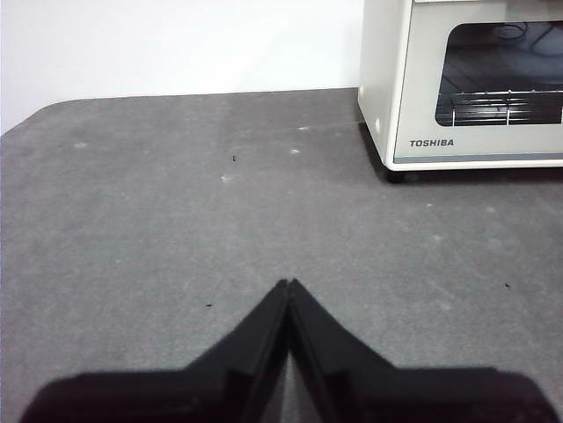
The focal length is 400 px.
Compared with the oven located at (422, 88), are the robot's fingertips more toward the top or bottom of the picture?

Bottom.

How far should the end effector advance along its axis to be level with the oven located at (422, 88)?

0.263 metres.

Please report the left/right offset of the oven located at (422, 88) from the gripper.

Right 0.117 metres.

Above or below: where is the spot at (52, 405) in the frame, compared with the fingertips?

Below.

